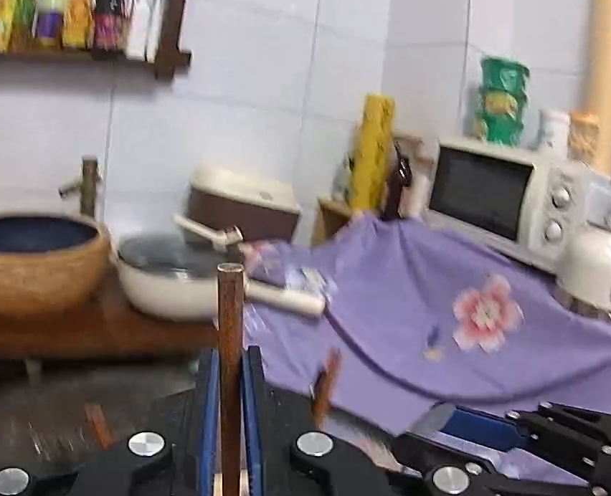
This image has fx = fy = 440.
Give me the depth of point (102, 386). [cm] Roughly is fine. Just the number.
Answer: 63
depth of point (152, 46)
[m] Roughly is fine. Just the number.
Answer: 1.03
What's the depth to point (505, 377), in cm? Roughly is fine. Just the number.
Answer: 79
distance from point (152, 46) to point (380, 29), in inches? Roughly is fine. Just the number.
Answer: 33
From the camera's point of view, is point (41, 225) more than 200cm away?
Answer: no
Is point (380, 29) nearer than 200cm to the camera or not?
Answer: yes
